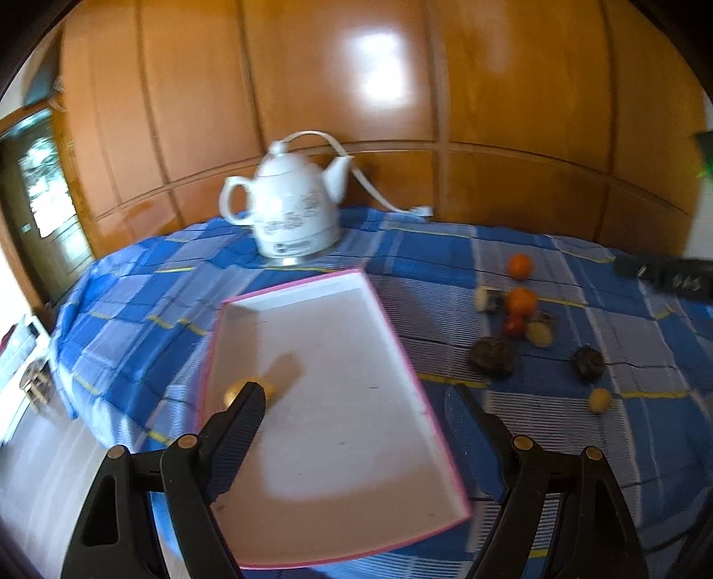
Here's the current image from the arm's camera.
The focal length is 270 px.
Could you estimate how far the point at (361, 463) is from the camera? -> 18.6cm
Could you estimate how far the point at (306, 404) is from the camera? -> 23.2cm
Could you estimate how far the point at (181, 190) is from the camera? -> 62.5cm
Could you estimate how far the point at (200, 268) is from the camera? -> 43.9cm
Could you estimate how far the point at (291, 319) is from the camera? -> 32.1cm
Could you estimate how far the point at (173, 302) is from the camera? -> 37.6cm
